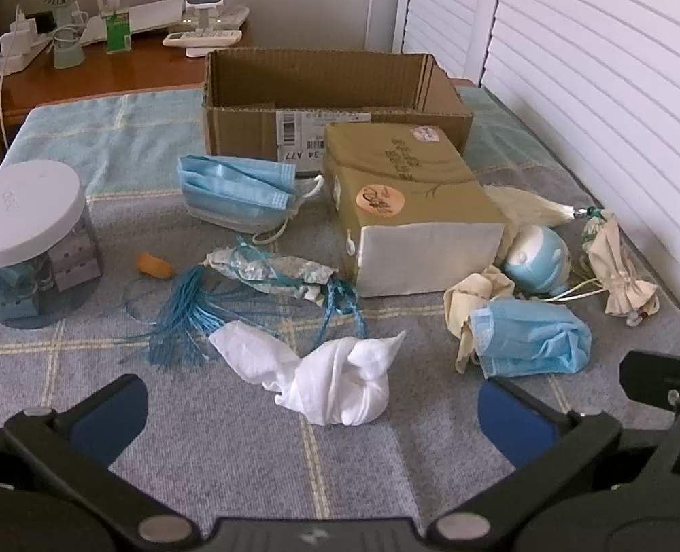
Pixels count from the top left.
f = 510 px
[request] Give an estimate of the distance between pixel (404,7) and pixel (358,56).
a) 272cm b) 571cm c) 61cm d) 129cm
[reply] c)
[request] Is pixel (69,328) nearer to the point the photo was taken from than pixel (404,7)?
a) No b) Yes
[reply] b)
[request] Could you tell me how far apart pixel (209,180) and pixel (18,166) really are?
a) 7cm b) 14cm c) 53cm d) 27cm
[reply] b)
[request] Pixel (209,180) is how far from the camera?
a) 22cm b) 33cm
[reply] b)
[request] Distance, pixel (447,214) to pixel (69,328)?
a) 25cm b) 48cm
[reply] a)
[request] Okay, pixel (358,56) versus pixel (447,214): which one's closer to the camera?
a) pixel (358,56) b) pixel (447,214)
[reply] b)
[request] Could you estimate how far pixel (18,166) is from the camera?
a) 17cm b) 29cm
[reply] b)
